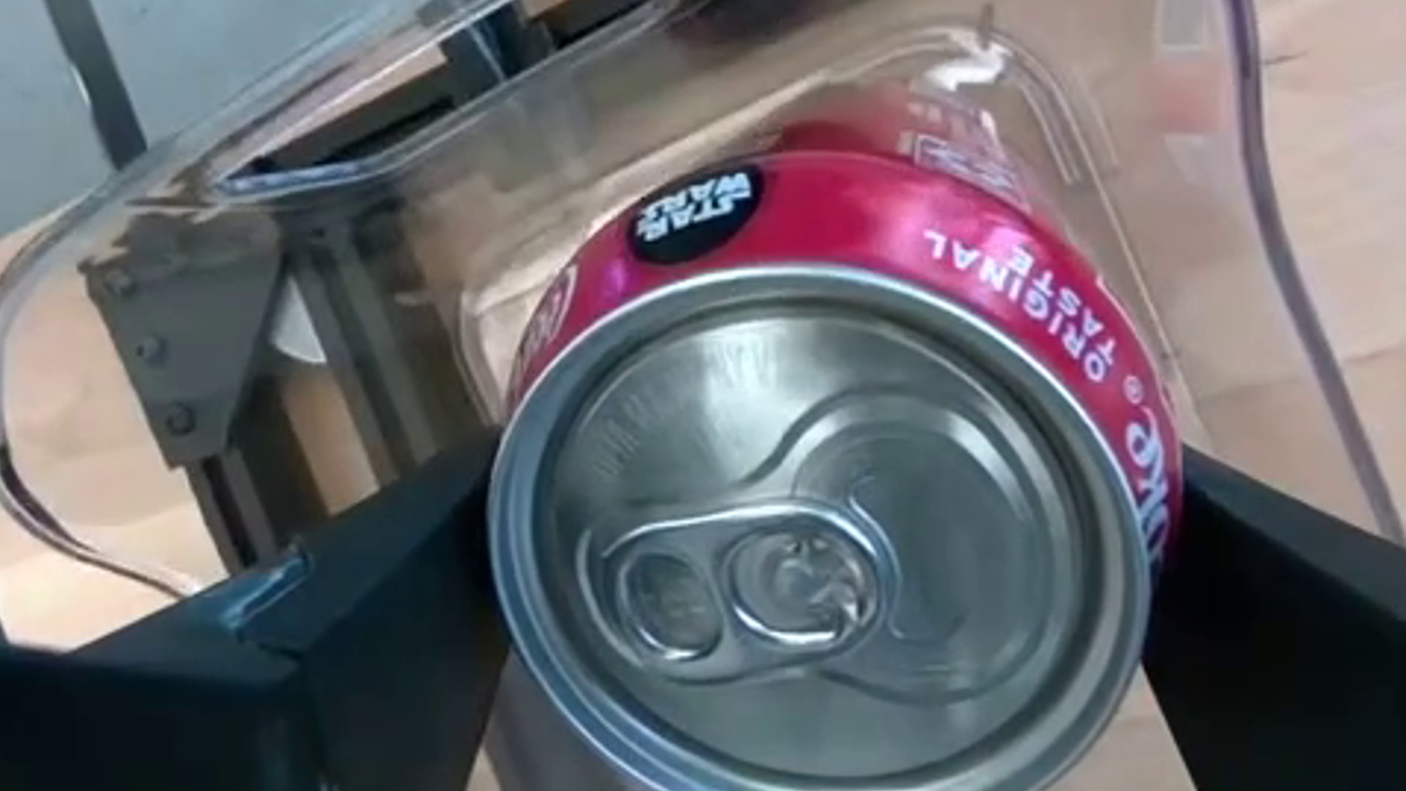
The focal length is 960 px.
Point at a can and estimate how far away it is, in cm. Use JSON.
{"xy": [836, 474], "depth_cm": 7.5}
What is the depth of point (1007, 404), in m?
0.07
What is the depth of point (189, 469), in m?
0.23
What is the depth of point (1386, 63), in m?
0.16
